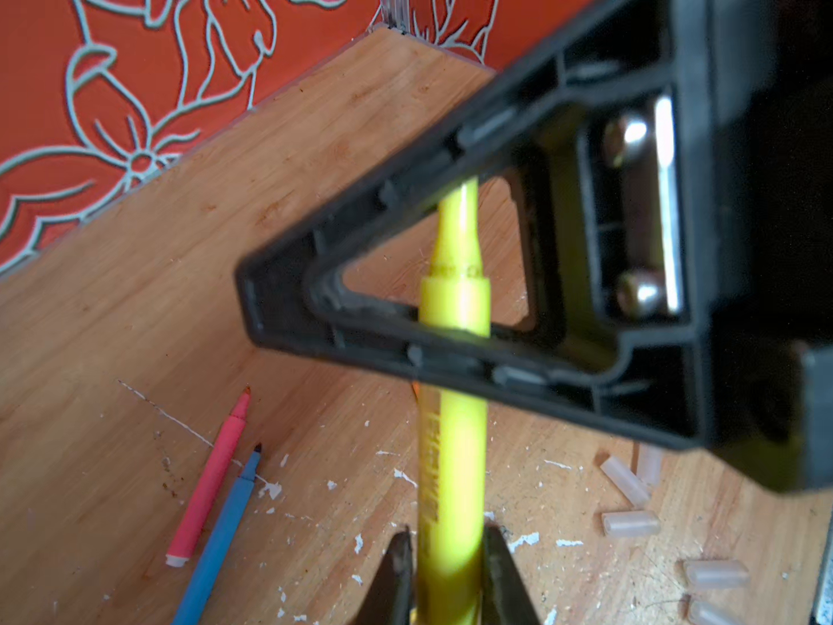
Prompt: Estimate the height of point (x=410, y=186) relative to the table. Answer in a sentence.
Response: Its height is 26.6 cm.

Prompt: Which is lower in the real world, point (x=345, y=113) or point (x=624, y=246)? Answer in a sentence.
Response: Point (x=345, y=113) is lower.

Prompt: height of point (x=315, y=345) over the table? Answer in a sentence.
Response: It's 25.0 cm up.

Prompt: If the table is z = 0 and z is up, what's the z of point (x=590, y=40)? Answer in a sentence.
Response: It's 28.3 cm up.

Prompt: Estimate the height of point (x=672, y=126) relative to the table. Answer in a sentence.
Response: Its height is 27.8 cm.

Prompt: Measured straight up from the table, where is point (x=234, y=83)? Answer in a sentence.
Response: Its height is 1.9 cm.

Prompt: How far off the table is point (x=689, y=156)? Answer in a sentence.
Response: It's 27.7 cm up.

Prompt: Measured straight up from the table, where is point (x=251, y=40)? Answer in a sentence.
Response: It's 4.9 cm up.

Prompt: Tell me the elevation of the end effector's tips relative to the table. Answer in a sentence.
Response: The drop is 20.5 cm.

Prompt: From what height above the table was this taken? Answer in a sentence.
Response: The camera is at 31.2 cm.

